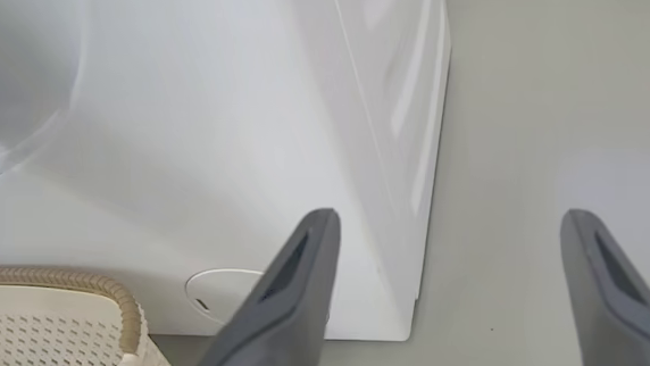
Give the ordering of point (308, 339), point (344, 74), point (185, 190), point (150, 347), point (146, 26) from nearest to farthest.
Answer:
point (308, 339) → point (146, 26) → point (344, 74) → point (185, 190) → point (150, 347)

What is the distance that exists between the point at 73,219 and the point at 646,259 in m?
0.43

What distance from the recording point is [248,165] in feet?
1.01

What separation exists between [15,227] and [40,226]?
20 millimetres

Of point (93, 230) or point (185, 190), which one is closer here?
point (185, 190)

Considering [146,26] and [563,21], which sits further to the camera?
[563,21]

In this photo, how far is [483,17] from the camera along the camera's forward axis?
737mm

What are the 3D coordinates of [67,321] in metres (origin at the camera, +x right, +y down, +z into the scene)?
(-0.188, 0.101, 0.463)

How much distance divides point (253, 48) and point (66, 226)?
220 mm

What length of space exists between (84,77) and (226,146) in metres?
0.07

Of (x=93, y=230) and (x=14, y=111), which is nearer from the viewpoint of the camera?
(x=14, y=111)

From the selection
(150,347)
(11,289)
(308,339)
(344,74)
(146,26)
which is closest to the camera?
(308,339)

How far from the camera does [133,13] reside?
24.4 centimetres

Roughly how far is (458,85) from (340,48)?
0.41m

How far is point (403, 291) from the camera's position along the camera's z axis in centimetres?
41.4

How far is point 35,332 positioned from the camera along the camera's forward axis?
48.9 cm

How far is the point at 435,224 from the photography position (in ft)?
1.74

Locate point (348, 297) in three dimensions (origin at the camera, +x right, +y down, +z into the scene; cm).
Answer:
(1.7, 7.8, 39.5)

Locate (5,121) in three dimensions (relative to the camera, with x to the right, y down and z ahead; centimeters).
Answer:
(-17.8, -3.6, 34.7)

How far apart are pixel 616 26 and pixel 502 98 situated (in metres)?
0.20

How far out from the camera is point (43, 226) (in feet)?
1.32

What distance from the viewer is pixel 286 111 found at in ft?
0.88

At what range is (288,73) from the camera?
9.84 inches
